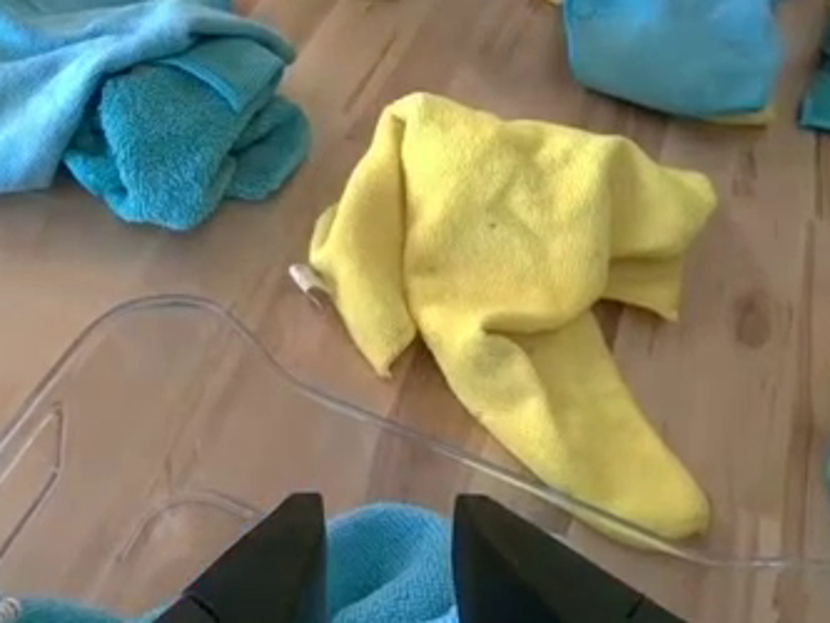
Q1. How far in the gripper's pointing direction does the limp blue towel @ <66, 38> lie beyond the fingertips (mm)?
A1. 340 mm

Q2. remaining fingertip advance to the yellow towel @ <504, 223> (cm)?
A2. 29 cm

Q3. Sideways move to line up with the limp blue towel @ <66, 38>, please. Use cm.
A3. 14 cm to the left

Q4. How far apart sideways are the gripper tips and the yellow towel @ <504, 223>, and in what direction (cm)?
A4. 7 cm to the right

